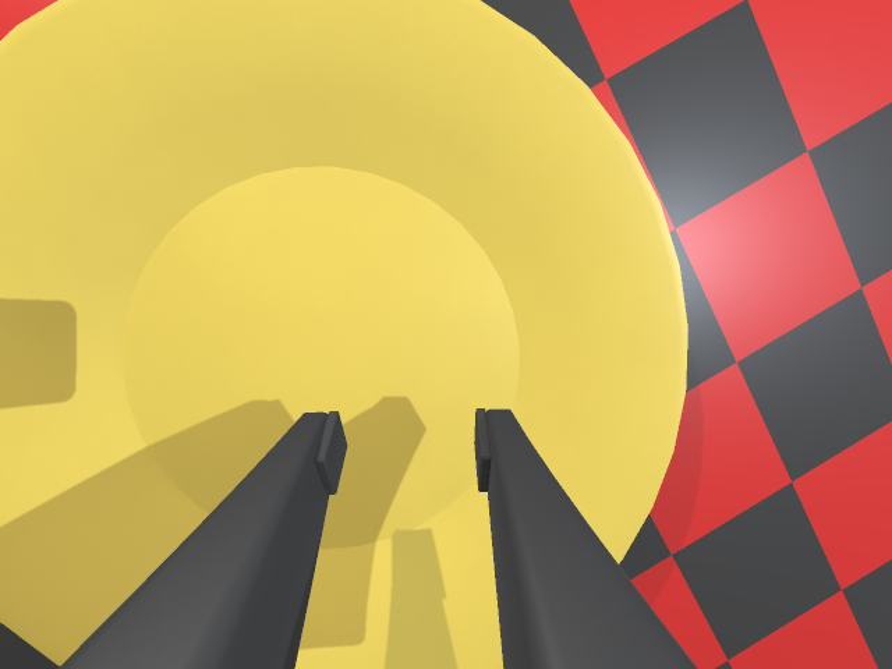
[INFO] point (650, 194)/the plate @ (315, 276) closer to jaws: the plate @ (315, 276)
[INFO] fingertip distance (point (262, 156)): 91 millimeters
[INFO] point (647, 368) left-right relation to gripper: right
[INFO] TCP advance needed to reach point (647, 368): 22 millimeters
